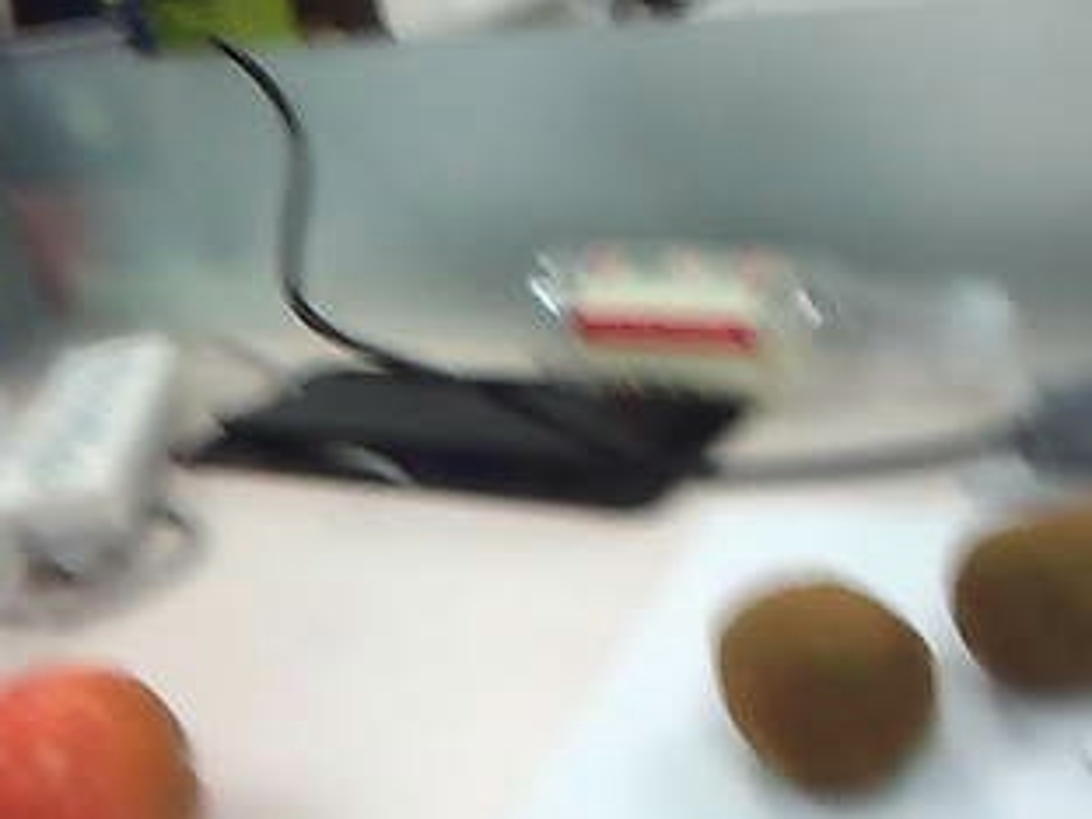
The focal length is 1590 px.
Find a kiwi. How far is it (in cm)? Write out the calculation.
Location: (824, 673)
Opposite edges: (733, 620), (912, 748)
Span in pixels = sqrt((912 - 733)^2 + (748 - 620)^2) = 220 px
True span ≈ 6.0 cm
Distance = focal length * true span / span in pixels = 1590 * 6.0 / 220 = 43.4 cm
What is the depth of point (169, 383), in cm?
78.4
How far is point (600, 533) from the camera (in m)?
0.611
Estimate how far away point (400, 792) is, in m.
0.489
